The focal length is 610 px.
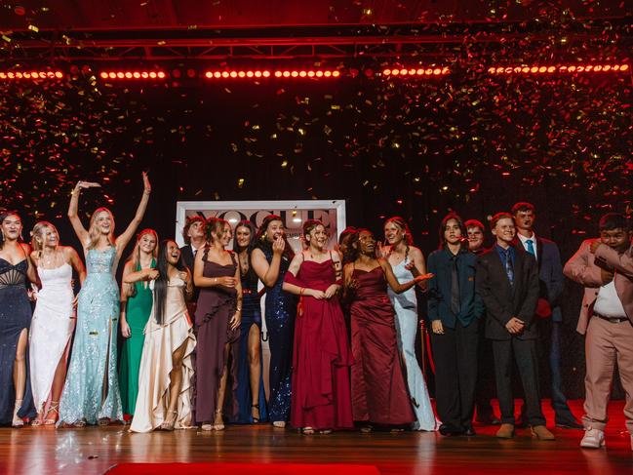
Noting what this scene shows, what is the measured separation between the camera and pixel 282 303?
5656 mm

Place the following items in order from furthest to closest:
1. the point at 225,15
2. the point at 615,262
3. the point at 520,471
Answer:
the point at 225,15
the point at 615,262
the point at 520,471

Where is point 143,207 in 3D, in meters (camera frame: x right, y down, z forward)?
(-1.79, -0.31, 6.26)

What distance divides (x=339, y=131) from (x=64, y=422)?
4.82 metres

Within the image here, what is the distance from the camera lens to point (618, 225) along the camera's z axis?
173 inches

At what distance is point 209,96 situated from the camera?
8.22 metres

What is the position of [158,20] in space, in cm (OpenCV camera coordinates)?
(-195, -267, 745)

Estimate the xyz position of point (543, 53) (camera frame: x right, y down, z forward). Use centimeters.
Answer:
(280, -227, 744)

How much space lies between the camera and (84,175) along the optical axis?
8.06 meters

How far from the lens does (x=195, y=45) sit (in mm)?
7520

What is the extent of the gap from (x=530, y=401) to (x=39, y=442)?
370 centimetres

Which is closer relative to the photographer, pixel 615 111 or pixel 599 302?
pixel 599 302

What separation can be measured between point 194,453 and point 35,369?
8.50 ft

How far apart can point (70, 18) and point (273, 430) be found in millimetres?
5434

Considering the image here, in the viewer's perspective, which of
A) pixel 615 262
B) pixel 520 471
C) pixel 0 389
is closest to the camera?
pixel 520 471

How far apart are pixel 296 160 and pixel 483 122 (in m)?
2.53

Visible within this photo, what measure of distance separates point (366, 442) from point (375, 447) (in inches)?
8.5

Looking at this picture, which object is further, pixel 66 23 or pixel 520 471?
pixel 66 23

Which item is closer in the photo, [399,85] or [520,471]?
[520,471]

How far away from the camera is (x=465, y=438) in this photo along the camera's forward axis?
4641 mm

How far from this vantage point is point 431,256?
527 centimetres

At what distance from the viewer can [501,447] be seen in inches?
167

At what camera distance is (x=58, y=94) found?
780 cm
